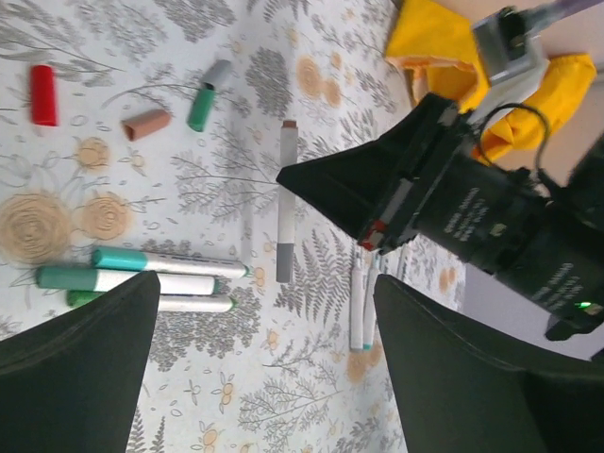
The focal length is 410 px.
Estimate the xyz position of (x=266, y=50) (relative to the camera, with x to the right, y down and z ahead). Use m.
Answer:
(-0.032, -0.155, 0.357)

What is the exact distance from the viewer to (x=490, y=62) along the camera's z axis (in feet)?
0.764

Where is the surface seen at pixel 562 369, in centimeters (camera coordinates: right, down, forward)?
(4.2, 2.3, 6.7)

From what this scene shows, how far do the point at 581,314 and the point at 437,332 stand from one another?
169 mm

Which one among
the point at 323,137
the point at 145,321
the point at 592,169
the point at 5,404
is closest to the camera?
the point at 5,404

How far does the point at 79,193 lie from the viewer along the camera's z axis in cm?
22.8

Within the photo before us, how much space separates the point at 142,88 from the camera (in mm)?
262

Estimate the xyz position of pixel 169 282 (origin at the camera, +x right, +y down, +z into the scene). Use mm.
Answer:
(-88, 37, 263)

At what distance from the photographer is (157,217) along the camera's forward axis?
268 mm

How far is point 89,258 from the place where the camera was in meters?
0.232

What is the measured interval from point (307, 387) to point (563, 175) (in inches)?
24.89

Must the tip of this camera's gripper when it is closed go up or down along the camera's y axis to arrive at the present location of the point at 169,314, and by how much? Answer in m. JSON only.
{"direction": "down", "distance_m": 0.041}

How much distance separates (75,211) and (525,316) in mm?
763

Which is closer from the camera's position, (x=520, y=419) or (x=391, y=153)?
(x=520, y=419)

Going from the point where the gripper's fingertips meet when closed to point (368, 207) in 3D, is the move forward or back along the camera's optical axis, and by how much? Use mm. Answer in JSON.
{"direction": "forward", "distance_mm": 115}

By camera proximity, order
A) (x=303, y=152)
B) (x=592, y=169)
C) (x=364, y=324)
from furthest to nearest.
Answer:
(x=364, y=324)
(x=303, y=152)
(x=592, y=169)

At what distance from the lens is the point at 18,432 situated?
0.063m

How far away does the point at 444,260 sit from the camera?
68.7 cm

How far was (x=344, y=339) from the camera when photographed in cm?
44.9

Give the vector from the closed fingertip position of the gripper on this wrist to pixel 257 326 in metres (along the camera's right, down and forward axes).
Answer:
(-0.026, 0.064, 0.193)

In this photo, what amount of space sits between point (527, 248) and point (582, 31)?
61.0 centimetres

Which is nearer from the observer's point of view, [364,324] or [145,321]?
[145,321]

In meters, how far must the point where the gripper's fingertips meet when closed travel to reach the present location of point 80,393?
0.075

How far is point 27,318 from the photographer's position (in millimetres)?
206

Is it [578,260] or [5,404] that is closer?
[5,404]

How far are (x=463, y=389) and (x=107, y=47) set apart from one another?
0.264m

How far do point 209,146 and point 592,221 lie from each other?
24.0 centimetres
